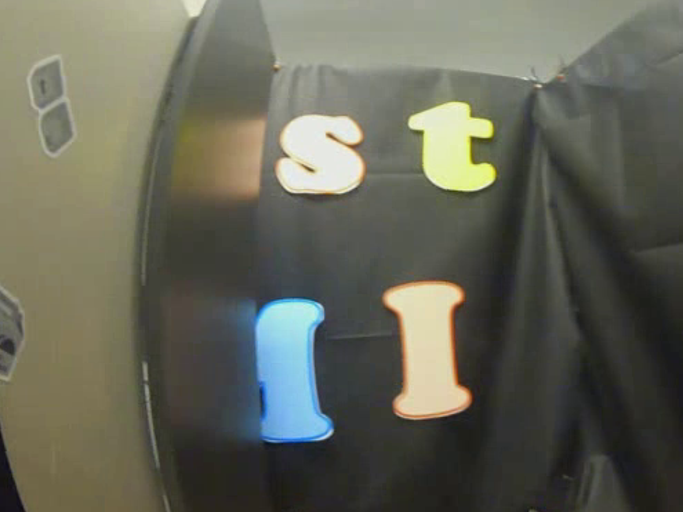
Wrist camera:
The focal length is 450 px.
(1) Is the spot at (x=573, y=68) located more distant from the camera compared to the spot at (x=577, y=43)? Return a boolean.
Solution: False
(2) Report the depth difference of the spot at (x=431, y=489) with respect to the spot at (x=643, y=363).
Solution: Approx. 16.8 centimeters.
(3) Do you think the spot at (x=625, y=141) or the spot at (x=533, y=251) is closer to the camera?
Solution: The spot at (x=625, y=141).
